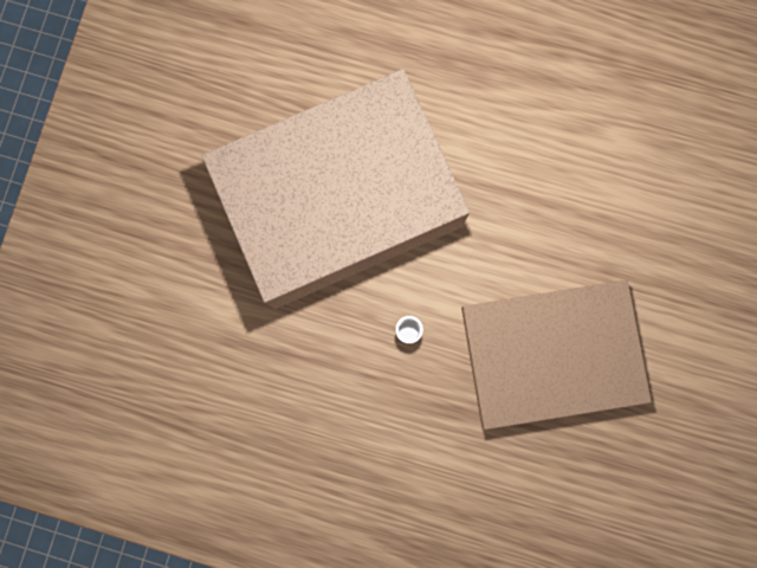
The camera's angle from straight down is 6°.
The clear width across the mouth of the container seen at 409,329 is 28 mm.
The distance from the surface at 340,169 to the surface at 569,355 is 357 mm.
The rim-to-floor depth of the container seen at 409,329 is 32 mm.
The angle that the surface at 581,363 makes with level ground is 0°.
